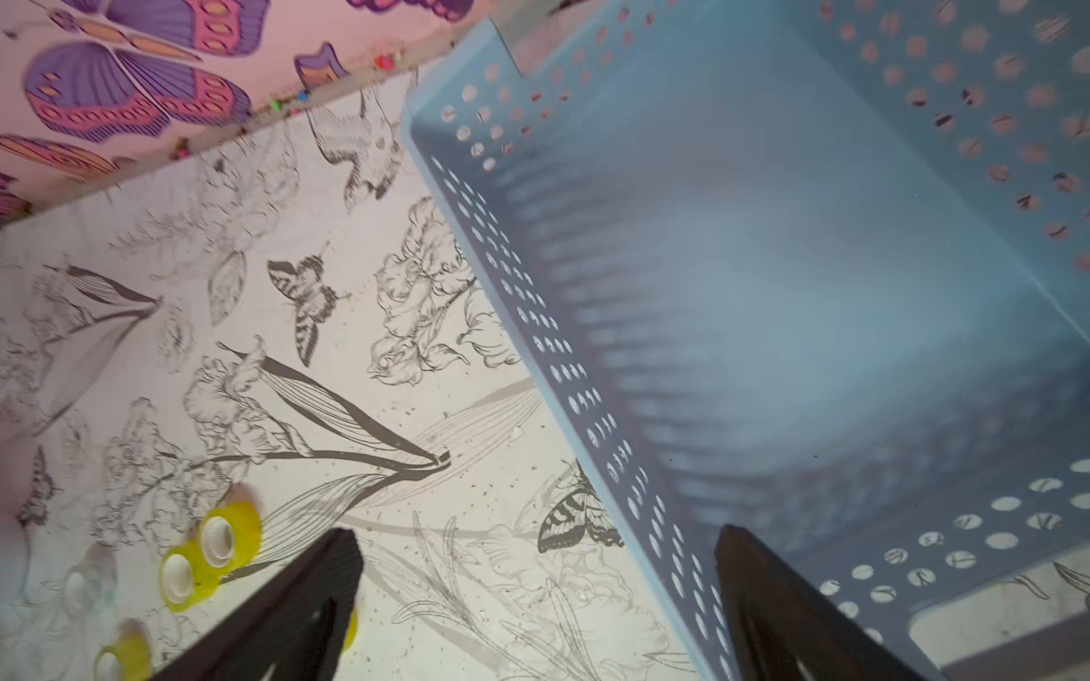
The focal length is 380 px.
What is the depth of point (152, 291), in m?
0.383
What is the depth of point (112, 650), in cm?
33.6
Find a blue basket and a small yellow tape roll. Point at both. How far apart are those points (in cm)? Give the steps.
Blue basket: at (781, 259), depth: about 20.7 cm
Small yellow tape roll: at (229, 537), depth: about 30.5 cm
Gap across the image: about 42.2 cm
Depth gap = 30.5 - 20.7 = 9.8 cm
Straight-line distance = sqrt(gap across the image^2 + depth gap^2) = sqrt(42.2^2 + 9.8^2) = 43.3 cm
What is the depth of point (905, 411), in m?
0.184
